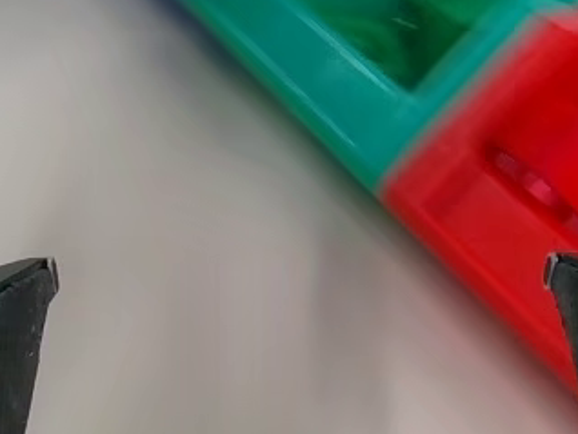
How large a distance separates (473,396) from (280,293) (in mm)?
61

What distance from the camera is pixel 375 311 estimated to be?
0.699 ft

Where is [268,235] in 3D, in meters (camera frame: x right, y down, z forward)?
(-0.007, 0.006, 0.228)

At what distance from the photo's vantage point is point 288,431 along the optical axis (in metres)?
0.178

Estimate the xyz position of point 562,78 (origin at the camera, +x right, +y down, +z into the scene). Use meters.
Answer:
(0.083, -0.042, 0.220)

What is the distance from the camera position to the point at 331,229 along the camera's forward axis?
0.772 ft

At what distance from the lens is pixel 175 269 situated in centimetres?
21.2

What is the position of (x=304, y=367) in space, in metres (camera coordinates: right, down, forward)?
(0.004, 0.041, 0.194)

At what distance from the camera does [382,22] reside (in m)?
0.330

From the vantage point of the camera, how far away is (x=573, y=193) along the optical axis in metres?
0.211

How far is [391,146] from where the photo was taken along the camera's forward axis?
224 millimetres

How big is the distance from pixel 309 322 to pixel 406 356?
2.9 centimetres

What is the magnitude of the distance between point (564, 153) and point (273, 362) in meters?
0.106

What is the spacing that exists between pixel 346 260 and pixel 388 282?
1.5 cm

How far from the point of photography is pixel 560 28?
0.206 m

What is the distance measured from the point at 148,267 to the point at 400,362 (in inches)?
3.06

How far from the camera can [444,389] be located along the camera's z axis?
196 mm
